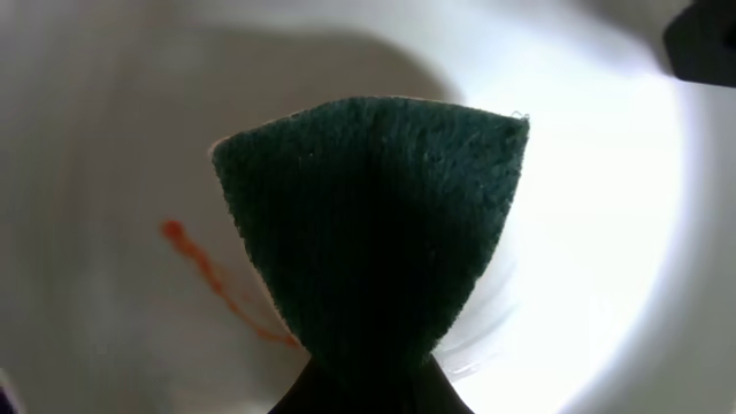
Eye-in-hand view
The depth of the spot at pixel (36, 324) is 9 centimeters.
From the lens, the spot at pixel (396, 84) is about 11 centimeters away.
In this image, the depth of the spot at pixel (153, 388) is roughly 10 centimeters.
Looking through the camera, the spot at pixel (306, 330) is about 7 centimeters away.
